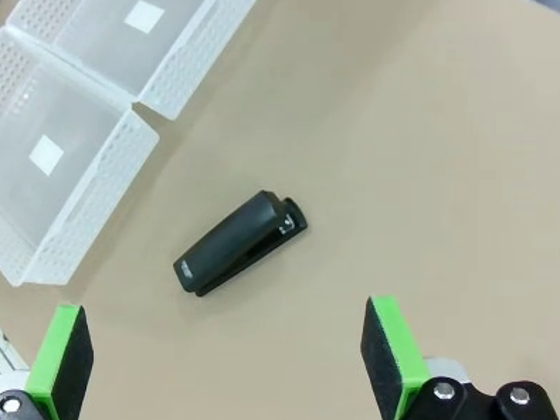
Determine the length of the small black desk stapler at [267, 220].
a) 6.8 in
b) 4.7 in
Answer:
b
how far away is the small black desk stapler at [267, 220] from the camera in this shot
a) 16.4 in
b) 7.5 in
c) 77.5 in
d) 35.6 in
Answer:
a
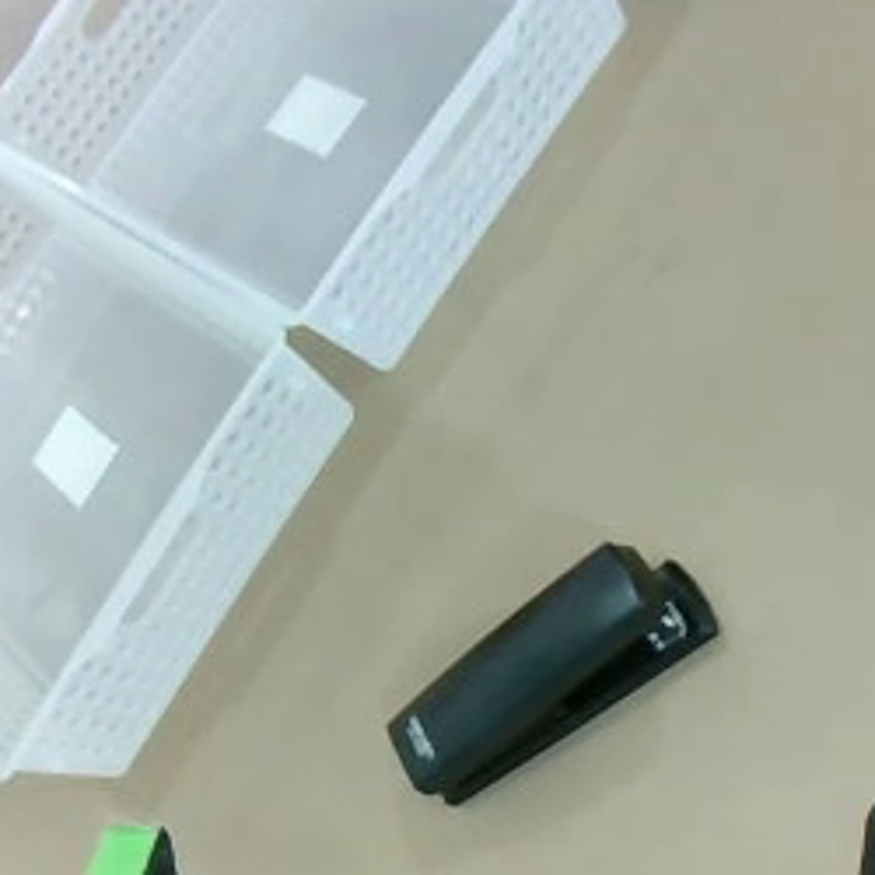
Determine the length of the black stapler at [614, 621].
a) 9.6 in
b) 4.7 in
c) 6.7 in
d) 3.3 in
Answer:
b
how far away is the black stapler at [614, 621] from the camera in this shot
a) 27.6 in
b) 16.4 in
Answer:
b
